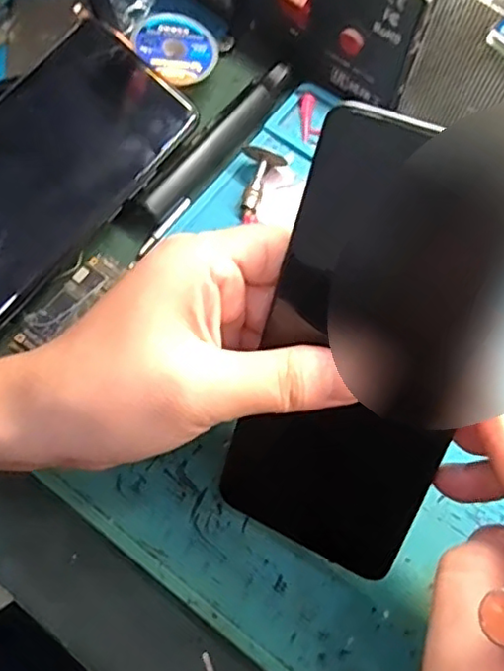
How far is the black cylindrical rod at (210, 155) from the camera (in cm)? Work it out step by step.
Endpoints: (135, 221), (290, 69)
Actual span ≈ 11.2 cm
Span in the image = √((290 − 135)² + (221 − 69)²) = 217 px
Focal length ≈ 620 px
Depth = focal length × actual span ÷ span in the image = 620 × 11.2 ÷ 217 = 32.0 cm
